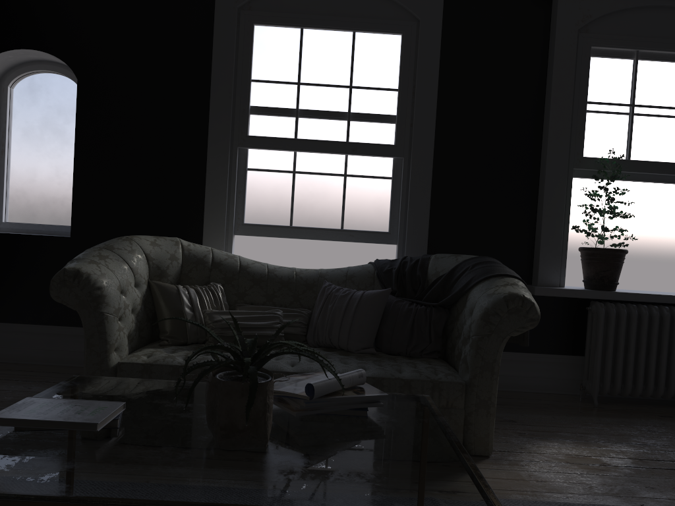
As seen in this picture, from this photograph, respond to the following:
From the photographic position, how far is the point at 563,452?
3.48 m

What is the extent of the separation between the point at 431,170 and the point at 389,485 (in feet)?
11.9

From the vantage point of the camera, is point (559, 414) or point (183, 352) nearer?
point (183, 352)

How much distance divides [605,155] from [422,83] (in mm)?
1642

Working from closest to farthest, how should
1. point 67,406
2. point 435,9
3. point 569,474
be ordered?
point 67,406 → point 569,474 → point 435,9

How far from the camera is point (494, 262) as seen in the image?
12.6 ft

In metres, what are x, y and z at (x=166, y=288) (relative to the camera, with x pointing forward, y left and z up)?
(3.87, 1.13, -0.16)

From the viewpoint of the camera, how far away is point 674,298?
4.69 metres

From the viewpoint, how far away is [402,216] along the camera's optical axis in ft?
15.8

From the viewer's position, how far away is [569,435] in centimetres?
382

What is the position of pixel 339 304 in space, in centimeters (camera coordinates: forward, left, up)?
(394, -1, -27)

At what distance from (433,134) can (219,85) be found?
5.85 feet

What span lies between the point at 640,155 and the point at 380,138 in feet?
7.11

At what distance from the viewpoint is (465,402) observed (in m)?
3.33

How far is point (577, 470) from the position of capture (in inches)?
126

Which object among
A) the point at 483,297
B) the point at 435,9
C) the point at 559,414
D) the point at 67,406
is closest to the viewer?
the point at 67,406

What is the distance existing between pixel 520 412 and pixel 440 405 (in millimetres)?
1276

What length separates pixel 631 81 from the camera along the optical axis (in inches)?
191

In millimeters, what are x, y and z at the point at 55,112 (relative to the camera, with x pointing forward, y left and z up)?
(5192, 2509, 1348)

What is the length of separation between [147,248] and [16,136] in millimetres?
2247

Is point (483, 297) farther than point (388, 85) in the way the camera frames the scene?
No

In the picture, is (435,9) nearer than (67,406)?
No

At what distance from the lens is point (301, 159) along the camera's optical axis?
487 cm
